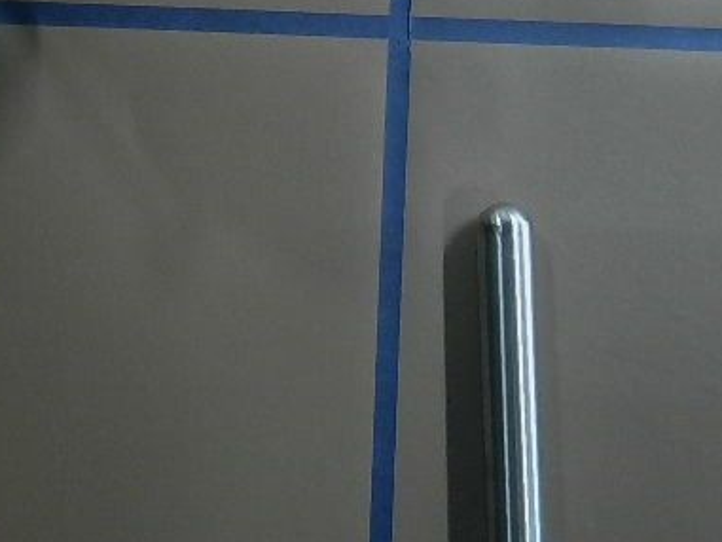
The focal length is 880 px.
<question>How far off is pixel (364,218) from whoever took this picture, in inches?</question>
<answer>14.8 in.</answer>
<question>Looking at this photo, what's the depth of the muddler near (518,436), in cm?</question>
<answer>37.0 cm.</answer>
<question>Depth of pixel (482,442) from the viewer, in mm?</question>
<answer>383 mm.</answer>
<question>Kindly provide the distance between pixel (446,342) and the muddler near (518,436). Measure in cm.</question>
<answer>4.9 cm.</answer>
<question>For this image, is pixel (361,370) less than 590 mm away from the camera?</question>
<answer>Yes.</answer>
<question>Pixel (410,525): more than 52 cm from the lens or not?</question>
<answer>No.</answer>
